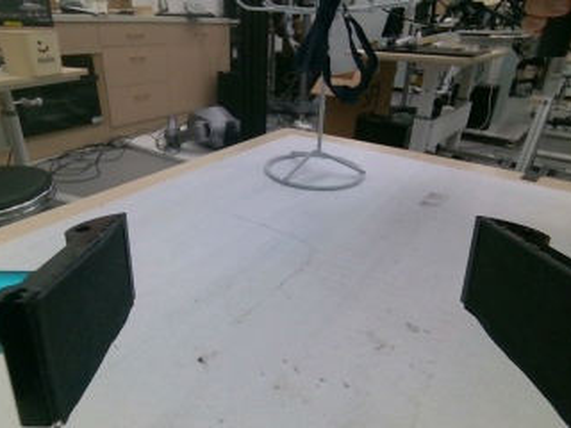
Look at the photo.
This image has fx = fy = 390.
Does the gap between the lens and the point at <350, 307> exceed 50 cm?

no

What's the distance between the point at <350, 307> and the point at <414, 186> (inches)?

about 10.9 in

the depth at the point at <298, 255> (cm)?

about 35.4 cm

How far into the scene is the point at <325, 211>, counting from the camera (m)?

about 0.437 m

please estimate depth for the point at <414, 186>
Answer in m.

about 0.518 m

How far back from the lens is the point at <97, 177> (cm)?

about 213.8 cm

